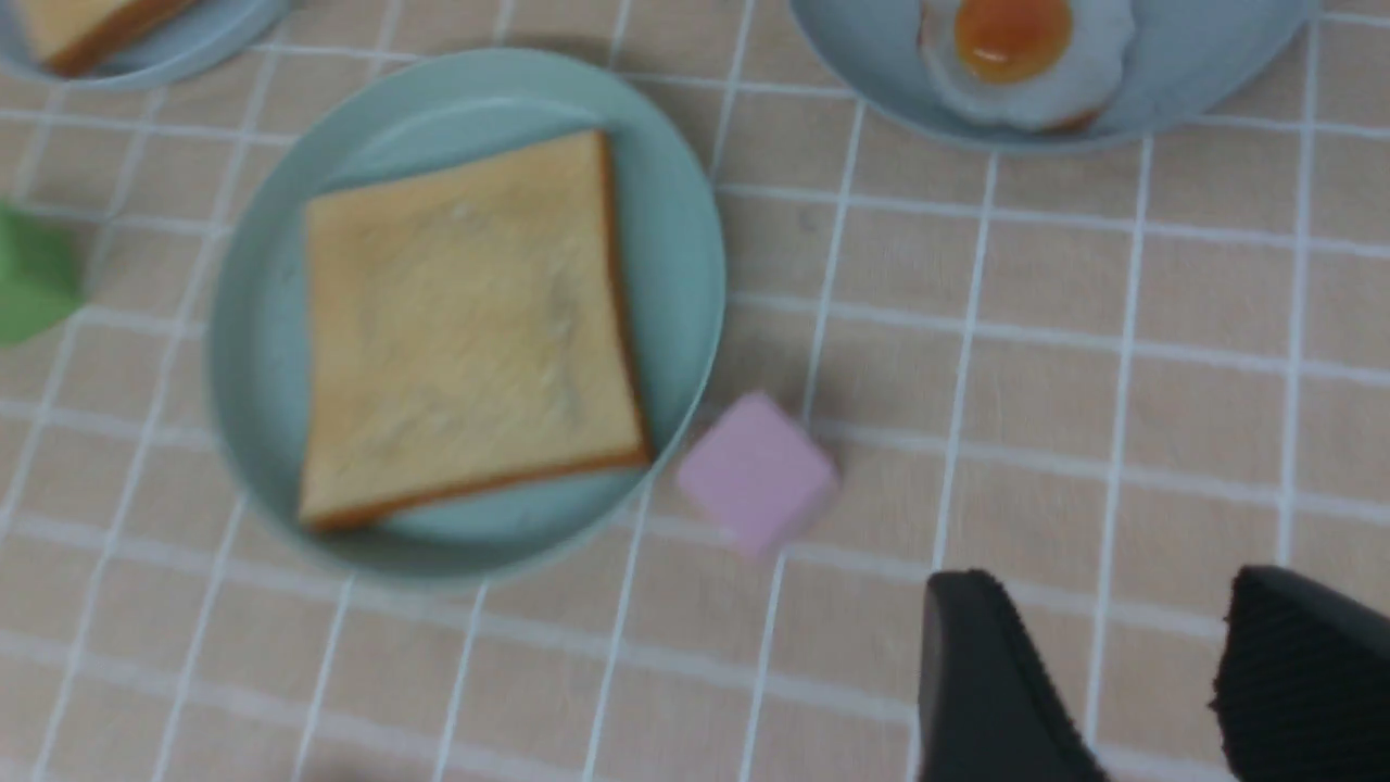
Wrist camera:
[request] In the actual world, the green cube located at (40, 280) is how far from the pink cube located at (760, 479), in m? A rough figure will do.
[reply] 0.28 m.
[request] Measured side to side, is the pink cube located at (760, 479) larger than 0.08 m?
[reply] No.
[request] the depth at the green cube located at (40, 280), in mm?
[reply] 367 mm.
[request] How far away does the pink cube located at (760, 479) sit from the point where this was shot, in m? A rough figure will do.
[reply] 0.29 m.
